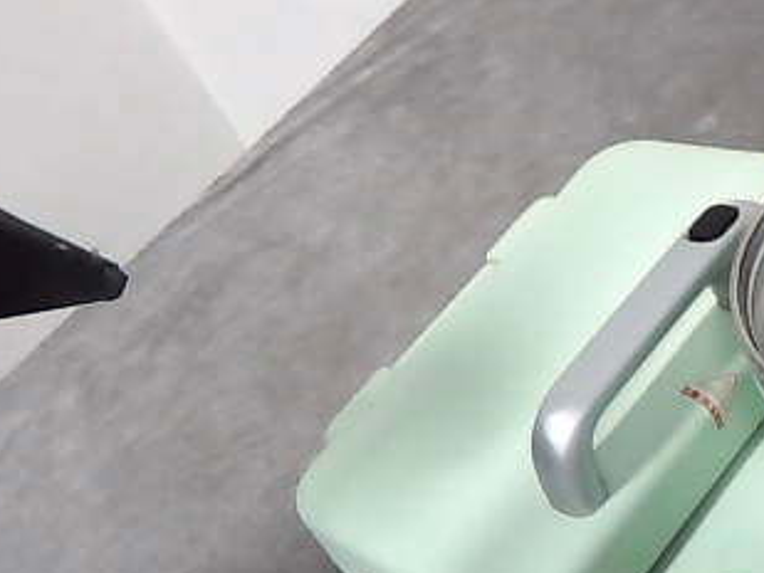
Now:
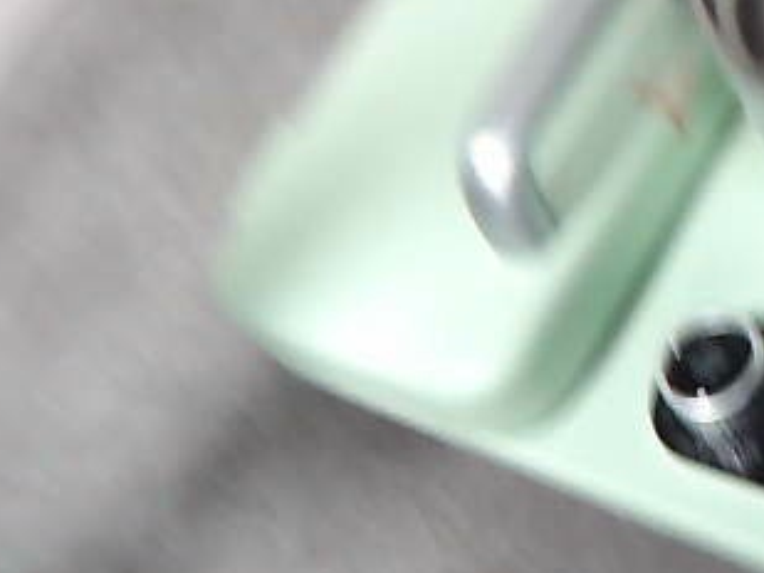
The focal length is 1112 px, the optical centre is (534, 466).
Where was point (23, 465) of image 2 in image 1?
out of view
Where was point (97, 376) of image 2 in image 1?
[162, 555]
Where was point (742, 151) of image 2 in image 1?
out of view
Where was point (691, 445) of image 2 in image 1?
out of view
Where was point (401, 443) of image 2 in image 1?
out of view
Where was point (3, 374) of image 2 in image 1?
[75, 540]
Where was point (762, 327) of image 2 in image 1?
out of view
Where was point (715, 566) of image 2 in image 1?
out of view
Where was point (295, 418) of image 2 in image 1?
out of view
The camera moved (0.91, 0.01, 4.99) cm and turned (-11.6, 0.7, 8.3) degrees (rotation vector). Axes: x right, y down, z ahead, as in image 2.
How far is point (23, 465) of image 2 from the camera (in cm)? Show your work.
Match in image 1: out of view, so can't triangulate
Depth ≈ 58.1 cm
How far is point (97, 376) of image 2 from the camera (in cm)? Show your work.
Match in image 1: (162, 555)
Lens distortion: small
Corrected for the turn = (162, 555) rotated by (11.6, -0.7, -8.3) degrees = (148, 384)
Shift in x = 148 - 97 = 51 px
Pixels from centre = 148 - 534 = -386 px
Depth = (focal length * move right - pixels from centre * move ahead) / shift = (1112 * 0.91 - (-386) * 4.99) / 51 = (1011.92 - (-1926.14)) / 51 = 2938.06 / 51 = 57.6 cm
